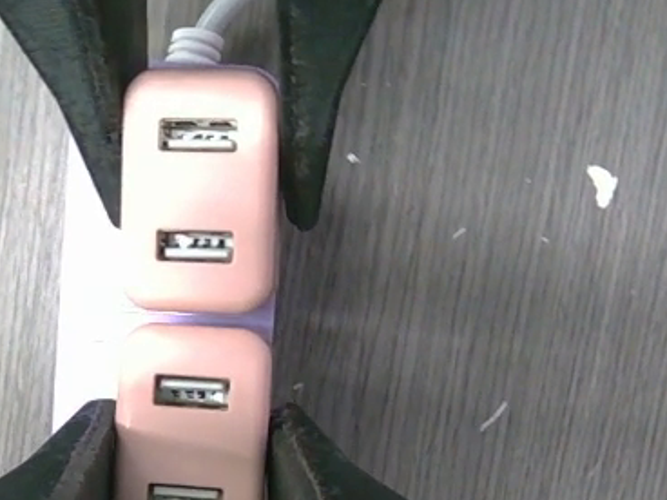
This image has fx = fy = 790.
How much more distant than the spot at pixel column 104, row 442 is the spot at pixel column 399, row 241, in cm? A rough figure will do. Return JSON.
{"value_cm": 9}
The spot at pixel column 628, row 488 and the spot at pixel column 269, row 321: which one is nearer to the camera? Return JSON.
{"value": "spot at pixel column 269, row 321"}
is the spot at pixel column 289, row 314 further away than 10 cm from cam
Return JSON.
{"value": true}
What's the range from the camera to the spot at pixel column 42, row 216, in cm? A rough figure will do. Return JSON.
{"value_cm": 20}
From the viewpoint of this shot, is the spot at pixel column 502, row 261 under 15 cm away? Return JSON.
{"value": false}
